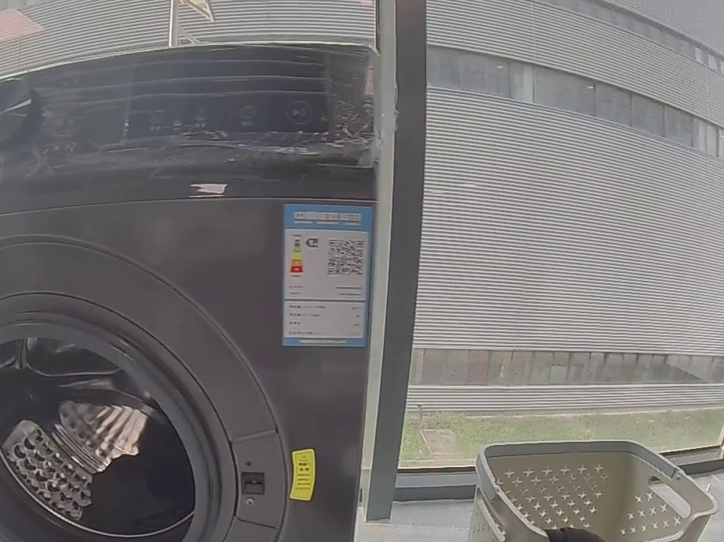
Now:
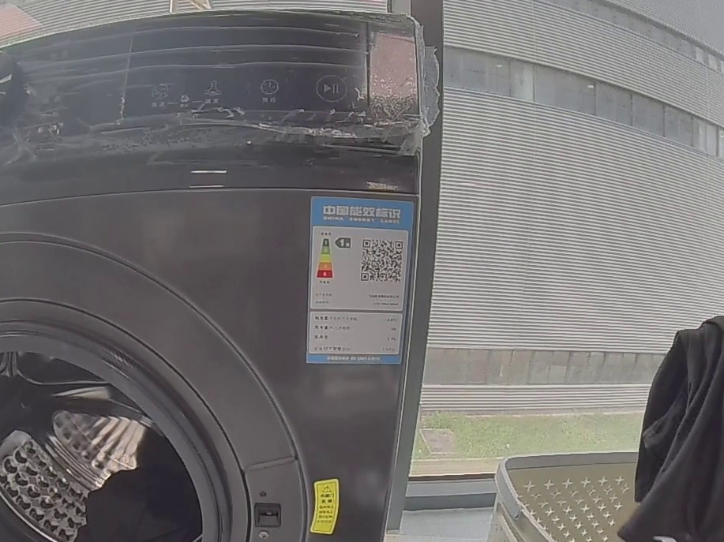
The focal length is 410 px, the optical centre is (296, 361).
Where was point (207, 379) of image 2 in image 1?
[199, 361]
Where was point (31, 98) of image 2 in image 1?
[48, 120]
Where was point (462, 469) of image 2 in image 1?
[454, 464]
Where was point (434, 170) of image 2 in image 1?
[408, 177]
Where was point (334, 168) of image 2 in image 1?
[304, 180]
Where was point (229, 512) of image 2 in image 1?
[219, 481]
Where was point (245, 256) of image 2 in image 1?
[230, 255]
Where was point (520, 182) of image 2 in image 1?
[504, 184]
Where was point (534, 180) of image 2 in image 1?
[517, 182]
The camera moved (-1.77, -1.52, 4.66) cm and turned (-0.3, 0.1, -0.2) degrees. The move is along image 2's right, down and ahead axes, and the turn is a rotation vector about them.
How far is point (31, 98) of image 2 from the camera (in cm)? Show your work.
In image 1: (48, 120)
Lens distortion: too large to triangulate
Depth by eye ≈ 21.7 cm
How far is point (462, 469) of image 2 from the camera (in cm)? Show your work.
In image 1: (454, 464)
Lens distortion: too large to triangulate
Depth by eye ≈ 106.5 cm
